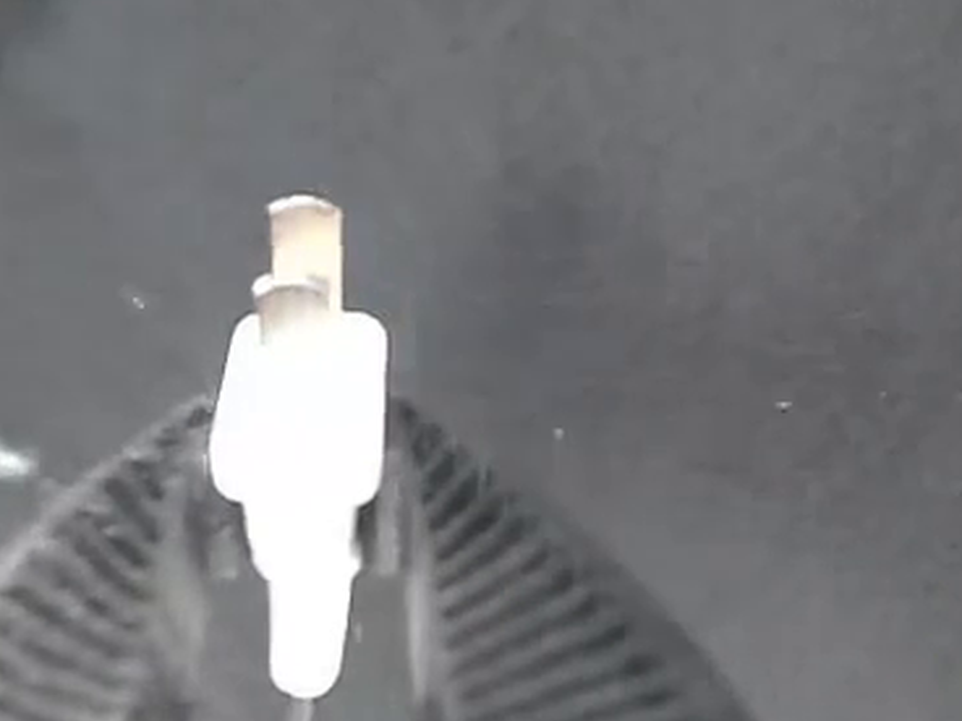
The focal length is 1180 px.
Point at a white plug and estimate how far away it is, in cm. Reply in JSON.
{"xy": [301, 403], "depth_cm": 11.2}
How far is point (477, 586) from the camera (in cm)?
9.7
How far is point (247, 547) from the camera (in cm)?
12.2
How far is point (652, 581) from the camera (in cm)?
17.6
